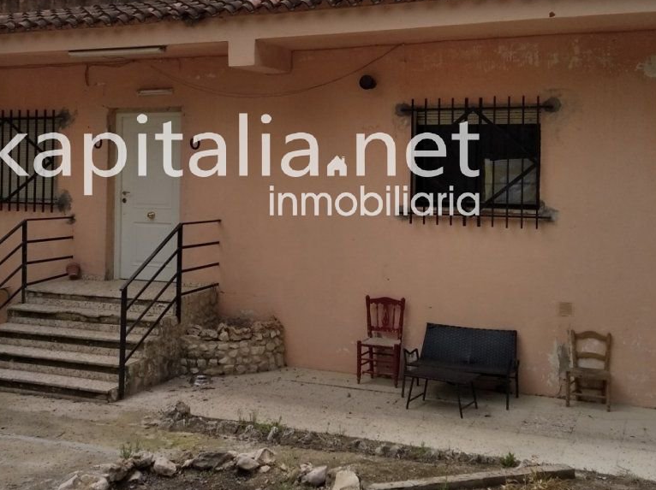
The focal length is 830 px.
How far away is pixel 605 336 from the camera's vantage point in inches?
307

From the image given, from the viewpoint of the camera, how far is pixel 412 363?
7.72 m

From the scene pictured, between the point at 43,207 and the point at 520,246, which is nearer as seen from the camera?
the point at 520,246

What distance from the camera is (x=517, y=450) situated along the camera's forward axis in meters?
6.42

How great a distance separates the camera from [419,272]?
8395 mm

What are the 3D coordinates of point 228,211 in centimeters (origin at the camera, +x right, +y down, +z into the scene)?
(-110, -37, 906)

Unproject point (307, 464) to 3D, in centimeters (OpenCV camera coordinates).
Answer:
(-15, 147, 575)

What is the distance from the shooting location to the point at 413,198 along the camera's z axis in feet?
27.5

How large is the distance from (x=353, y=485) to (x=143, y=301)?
4.15 metres

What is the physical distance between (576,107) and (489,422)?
2.93 meters

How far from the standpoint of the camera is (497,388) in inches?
319

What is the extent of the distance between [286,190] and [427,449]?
3478mm

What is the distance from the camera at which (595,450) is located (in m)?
6.50

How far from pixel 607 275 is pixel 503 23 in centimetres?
246

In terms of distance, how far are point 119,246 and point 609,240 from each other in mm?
5270

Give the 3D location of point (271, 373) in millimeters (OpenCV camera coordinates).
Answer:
(-587, 1306, 8643)

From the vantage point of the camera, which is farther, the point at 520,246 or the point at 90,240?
the point at 90,240

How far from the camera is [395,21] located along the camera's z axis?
23.8 feet

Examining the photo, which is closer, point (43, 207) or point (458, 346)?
point (458, 346)

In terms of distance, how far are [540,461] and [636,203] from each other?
9.03ft

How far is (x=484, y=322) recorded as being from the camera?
26.8 feet
